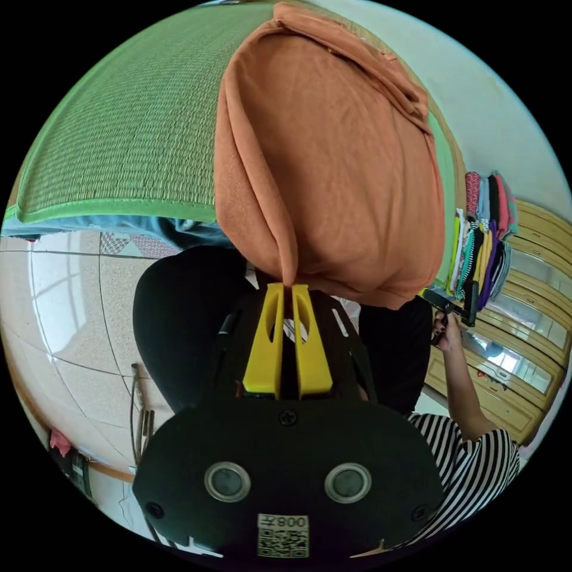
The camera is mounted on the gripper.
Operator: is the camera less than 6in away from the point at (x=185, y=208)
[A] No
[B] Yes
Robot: B
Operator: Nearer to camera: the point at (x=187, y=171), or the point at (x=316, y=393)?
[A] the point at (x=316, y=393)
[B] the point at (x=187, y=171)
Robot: A
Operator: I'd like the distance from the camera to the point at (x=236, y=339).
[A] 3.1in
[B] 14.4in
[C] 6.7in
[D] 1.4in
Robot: A
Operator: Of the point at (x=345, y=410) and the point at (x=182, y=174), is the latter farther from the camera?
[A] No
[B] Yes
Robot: B
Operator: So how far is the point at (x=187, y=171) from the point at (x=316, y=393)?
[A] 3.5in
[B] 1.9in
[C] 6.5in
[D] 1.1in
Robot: C
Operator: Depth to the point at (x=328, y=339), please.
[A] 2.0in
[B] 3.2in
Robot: B
